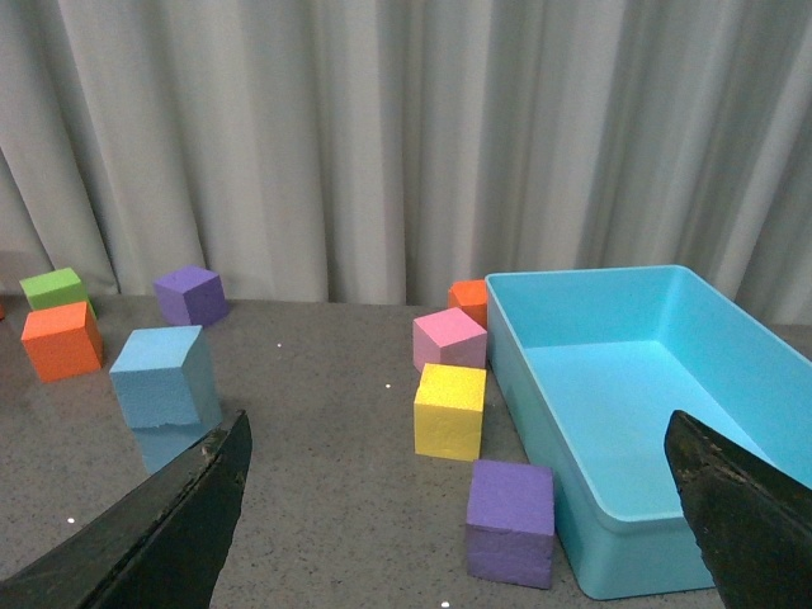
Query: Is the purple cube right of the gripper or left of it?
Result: right
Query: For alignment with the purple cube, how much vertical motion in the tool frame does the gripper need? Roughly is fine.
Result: 218 mm down
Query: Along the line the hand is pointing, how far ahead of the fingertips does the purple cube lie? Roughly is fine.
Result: 144 mm
